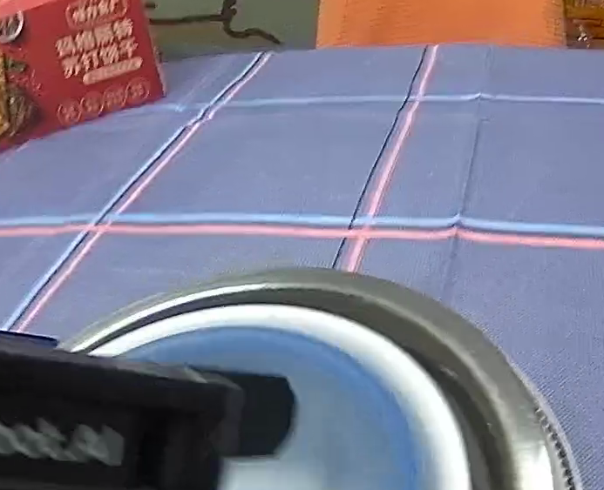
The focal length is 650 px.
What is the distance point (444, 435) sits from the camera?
0.368 feet

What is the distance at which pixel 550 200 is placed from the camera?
0.304 m

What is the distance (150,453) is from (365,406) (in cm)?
7.2

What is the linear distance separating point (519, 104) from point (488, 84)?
1.57 inches

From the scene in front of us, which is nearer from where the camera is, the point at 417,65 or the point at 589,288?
the point at 589,288

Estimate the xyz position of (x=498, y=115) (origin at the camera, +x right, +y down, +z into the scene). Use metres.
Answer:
(0.123, -0.084, 0.394)

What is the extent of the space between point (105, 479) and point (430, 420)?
7.0 centimetres

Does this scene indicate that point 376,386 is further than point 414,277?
No

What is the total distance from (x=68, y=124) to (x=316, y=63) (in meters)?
0.208

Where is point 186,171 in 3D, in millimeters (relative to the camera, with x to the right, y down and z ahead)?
(-70, -46, 393)

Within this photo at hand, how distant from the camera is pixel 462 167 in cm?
34.4

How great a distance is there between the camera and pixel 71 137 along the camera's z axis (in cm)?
48.4

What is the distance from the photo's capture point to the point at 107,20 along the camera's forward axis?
0.473 meters

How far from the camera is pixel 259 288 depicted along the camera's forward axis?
0.159 m

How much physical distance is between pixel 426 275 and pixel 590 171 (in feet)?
0.412

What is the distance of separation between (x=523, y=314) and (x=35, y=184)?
33.3 cm

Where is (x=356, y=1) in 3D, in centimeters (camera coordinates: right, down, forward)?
(8.1, -36.3, 91.5)

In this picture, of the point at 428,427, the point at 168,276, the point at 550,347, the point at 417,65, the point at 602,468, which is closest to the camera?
the point at 428,427

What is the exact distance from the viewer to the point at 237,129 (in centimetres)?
43.1

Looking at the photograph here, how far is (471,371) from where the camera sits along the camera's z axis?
12.7 cm

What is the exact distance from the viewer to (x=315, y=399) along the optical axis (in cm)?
14.0

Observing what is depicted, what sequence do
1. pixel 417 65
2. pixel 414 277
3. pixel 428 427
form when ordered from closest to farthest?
pixel 428 427 → pixel 414 277 → pixel 417 65

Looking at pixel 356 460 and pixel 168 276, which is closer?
pixel 356 460
